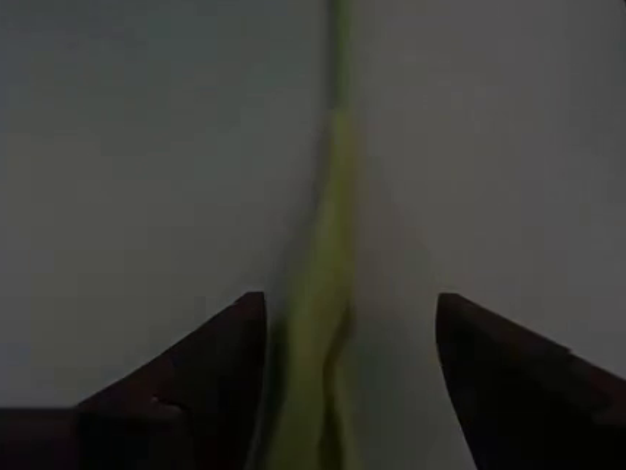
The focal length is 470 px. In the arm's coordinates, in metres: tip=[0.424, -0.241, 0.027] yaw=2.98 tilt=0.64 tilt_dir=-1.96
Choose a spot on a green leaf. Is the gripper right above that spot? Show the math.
Green leaf: pixel (318, 320)
Going straight down, the gripper lands at: (346, 323)
Offset right in the picture ≈ -0.007 m
Offset up in the picture ≈ 0.001 m
Picture right, in the arm's axes = (cos(yaw), sin(yaw)) = (cos(2.98), sin(2.98)) = (-0.987, 0.161)
Picture up, in the arm's axes = (-sin(yaw), cos(yaw)) = (-0.161, -0.987)
Move = offset right * picture right + offset up * picture up = -0.007 * (-0.987, 0.161) + 0.001 * (-0.161, -0.987) = (0.007, -0.002) m
Target = tip + move = (0.424, -0.241) + (0.007, -0.002) = (0.431, -0.243) m
Length of the move = sqrt(0.007^2 + (-0.002)^2) = 0.007 m
Lined up (within 0.02 m)? 0.007 < 0.02, so yes
